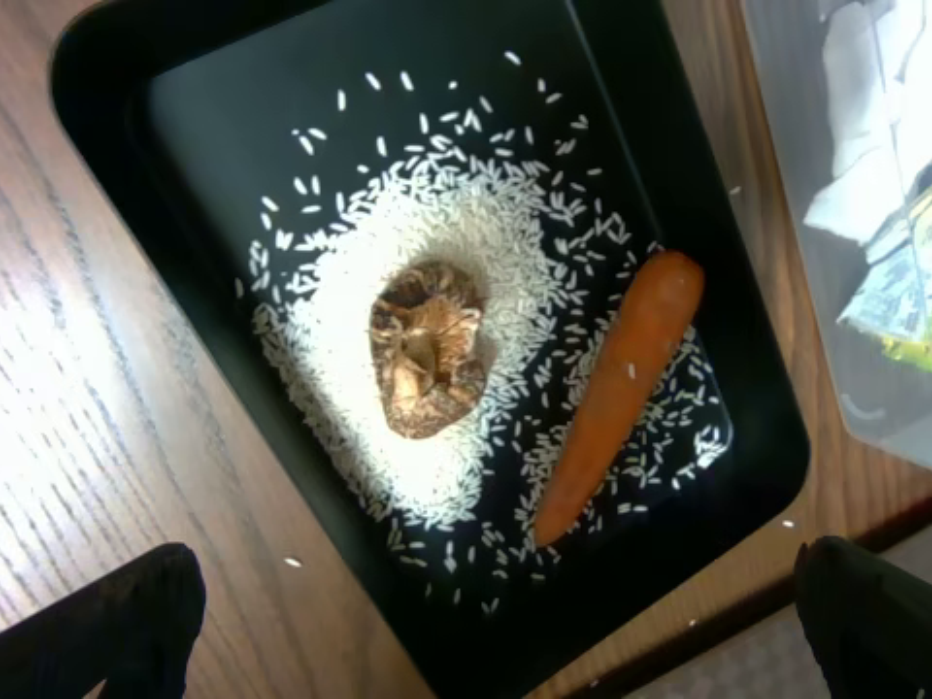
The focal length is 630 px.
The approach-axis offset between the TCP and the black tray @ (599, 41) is 20.3 centimeters.
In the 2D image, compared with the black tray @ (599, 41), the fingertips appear lower.
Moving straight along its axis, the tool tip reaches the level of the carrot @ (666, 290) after 16.5 centimeters.
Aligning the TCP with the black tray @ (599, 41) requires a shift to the right.
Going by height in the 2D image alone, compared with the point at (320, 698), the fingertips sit higher.
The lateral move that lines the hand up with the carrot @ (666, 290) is 6.6 centimeters right.
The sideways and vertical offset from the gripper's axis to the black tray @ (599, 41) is 3.8 centimeters right and 7.3 centimeters up.
